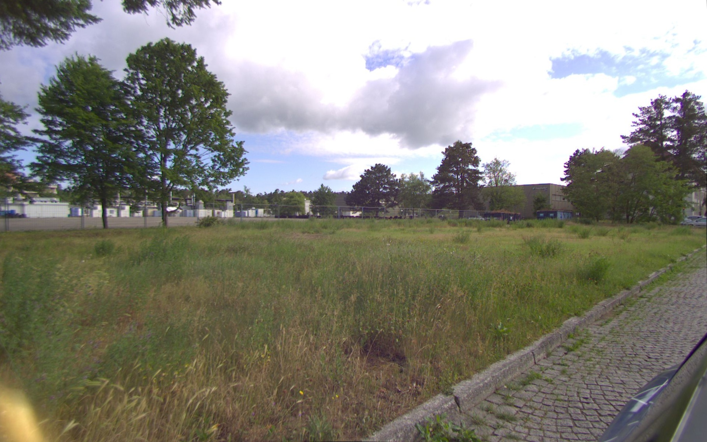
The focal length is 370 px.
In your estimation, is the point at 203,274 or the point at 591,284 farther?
the point at 591,284

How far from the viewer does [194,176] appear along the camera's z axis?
975 inches

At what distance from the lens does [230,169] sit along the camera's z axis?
25.3 m

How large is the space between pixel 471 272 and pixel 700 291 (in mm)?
4796

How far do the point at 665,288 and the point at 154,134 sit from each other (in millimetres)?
24795

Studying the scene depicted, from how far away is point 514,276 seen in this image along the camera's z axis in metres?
6.55

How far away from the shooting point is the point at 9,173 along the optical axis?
1935 cm

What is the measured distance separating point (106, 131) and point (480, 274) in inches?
866

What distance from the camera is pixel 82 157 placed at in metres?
20.9

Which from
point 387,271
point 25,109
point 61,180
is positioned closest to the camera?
point 387,271

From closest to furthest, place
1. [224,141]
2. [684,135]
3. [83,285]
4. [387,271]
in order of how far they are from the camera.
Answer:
1. [83,285]
2. [387,271]
3. [224,141]
4. [684,135]

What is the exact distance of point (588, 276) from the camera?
741 cm

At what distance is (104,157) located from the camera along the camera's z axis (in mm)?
19276

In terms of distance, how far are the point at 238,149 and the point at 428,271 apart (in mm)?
21160

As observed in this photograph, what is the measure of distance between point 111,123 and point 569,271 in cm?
2137

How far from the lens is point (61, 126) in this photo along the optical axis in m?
20.5

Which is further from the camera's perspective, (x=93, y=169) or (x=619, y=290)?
(x=93, y=169)

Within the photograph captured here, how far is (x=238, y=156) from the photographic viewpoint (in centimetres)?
2469

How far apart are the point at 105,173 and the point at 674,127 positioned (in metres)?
76.2

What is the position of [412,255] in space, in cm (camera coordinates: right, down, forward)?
(134, 78, 770)

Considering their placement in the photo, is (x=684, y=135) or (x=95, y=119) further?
(x=684, y=135)

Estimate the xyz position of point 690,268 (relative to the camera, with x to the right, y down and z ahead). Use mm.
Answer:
(10105, 1475, 10823)

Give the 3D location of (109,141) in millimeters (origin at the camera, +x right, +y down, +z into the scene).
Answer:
(-13536, -4094, 20715)
